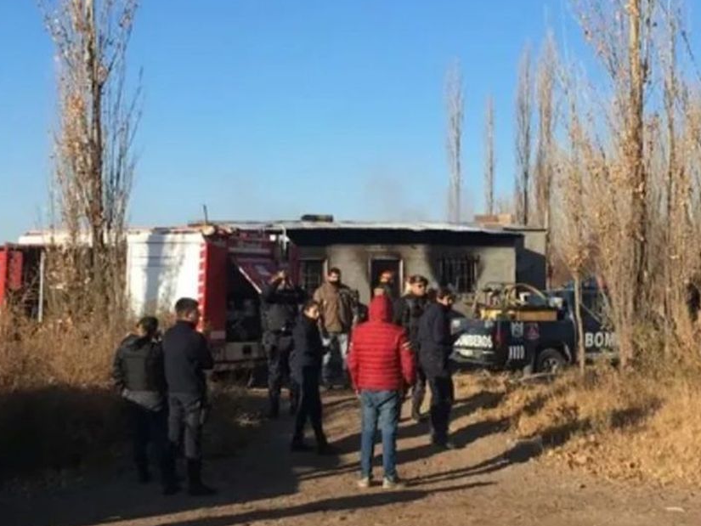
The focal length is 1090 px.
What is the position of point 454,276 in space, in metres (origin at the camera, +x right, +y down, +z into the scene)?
(3.05, 0.40, 31.83)

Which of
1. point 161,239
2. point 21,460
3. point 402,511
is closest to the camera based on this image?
point 402,511

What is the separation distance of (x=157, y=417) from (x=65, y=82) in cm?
874

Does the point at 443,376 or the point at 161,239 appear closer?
the point at 443,376

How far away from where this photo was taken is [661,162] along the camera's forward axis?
51.7 feet

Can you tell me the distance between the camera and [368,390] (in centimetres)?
965

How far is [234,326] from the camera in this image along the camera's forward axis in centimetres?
1629

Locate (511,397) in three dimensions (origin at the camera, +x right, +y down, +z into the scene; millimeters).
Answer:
(2046, 1701, 13715)

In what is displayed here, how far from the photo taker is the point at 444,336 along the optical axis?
11.8 metres

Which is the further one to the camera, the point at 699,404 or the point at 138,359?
the point at 699,404

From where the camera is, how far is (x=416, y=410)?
42.6 feet

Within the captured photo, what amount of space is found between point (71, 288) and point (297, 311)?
4213mm

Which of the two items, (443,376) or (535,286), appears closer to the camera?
(443,376)

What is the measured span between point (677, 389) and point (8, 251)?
1037cm

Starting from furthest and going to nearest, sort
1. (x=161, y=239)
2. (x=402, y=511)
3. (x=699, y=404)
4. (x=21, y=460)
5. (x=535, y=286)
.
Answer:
1. (x=535, y=286)
2. (x=161, y=239)
3. (x=699, y=404)
4. (x=21, y=460)
5. (x=402, y=511)

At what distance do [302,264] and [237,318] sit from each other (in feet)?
45.1

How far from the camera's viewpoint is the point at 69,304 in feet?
50.5

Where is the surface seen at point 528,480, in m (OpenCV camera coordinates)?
(1.71, 2.08, 10.35)

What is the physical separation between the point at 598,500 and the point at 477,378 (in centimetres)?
694

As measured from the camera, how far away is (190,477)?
30.8 feet

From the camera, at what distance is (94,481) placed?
10.1 meters

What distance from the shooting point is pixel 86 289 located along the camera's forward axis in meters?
15.8

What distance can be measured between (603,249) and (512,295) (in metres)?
4.73
